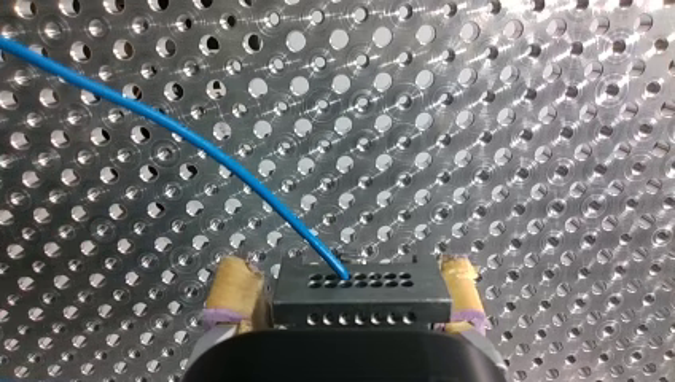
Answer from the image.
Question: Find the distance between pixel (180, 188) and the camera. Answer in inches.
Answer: 10.0 in

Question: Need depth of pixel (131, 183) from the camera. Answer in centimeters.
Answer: 25.0 cm

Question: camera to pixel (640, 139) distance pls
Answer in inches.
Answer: 10.0 in

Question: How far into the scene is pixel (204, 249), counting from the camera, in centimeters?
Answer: 26.6 cm

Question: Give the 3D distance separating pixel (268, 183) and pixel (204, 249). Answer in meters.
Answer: 0.051 m

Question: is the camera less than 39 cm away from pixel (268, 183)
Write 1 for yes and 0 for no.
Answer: 1

